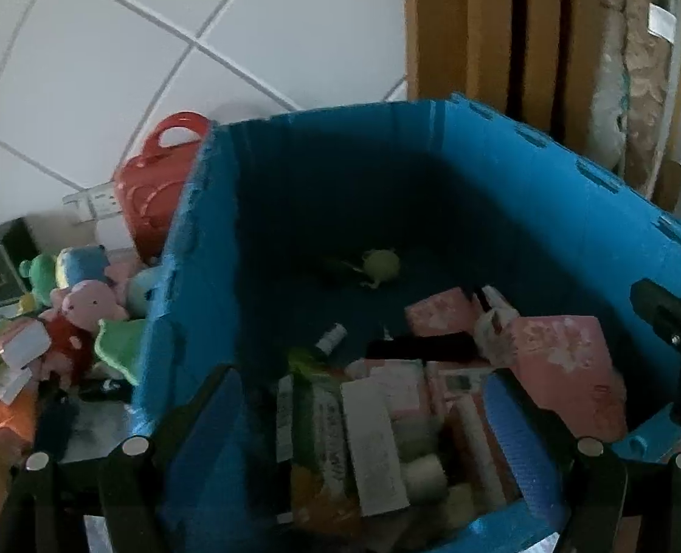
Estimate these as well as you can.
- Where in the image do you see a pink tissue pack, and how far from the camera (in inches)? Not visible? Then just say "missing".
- (x=568, y=364), 9.4 in
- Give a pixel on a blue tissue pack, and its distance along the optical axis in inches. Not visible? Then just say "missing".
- missing
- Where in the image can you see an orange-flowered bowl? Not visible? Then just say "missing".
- missing
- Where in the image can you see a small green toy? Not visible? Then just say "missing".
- (x=382, y=263)
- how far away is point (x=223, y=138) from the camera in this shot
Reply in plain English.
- It's about 17.9 in away.
